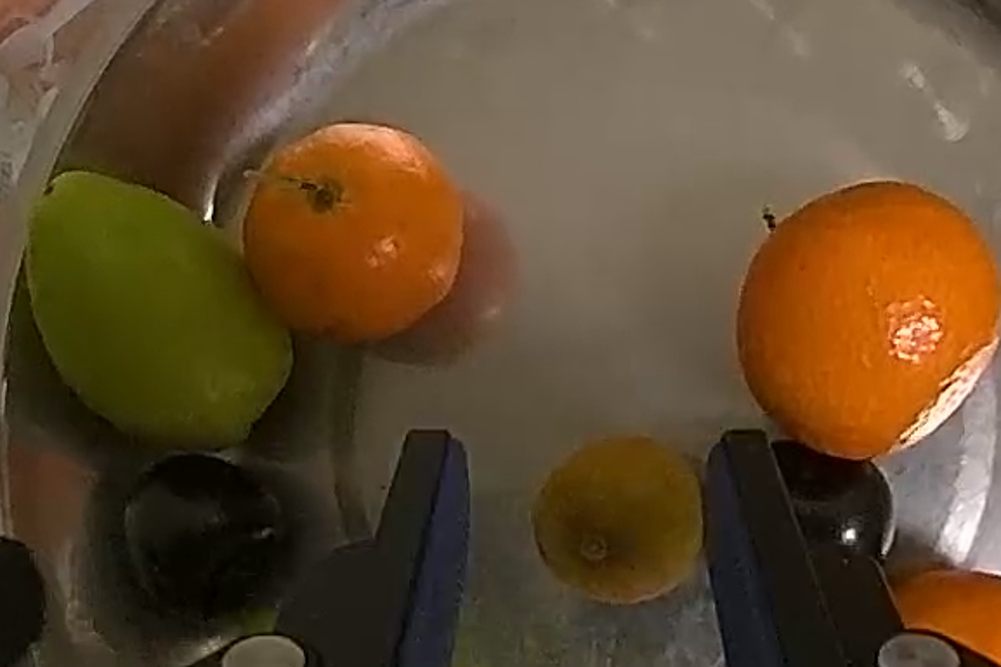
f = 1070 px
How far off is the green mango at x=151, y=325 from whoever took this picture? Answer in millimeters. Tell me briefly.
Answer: Measured from the camera, the green mango at x=151, y=325 is 159 millimeters away.
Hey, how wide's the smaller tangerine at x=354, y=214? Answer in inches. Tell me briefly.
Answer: The true width of the smaller tangerine at x=354, y=214 is 1.5 inches.
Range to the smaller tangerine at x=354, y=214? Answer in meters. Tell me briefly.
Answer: The smaller tangerine at x=354, y=214 appears at a camera distance of 0.165 meters.
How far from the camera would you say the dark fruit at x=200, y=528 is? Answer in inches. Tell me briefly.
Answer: The dark fruit at x=200, y=528 appears at a camera distance of 6.5 inches.
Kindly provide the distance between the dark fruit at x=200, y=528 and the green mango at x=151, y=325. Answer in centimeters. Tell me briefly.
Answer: From the dark fruit at x=200, y=528 to the green mango at x=151, y=325 it is 3.6 centimeters.
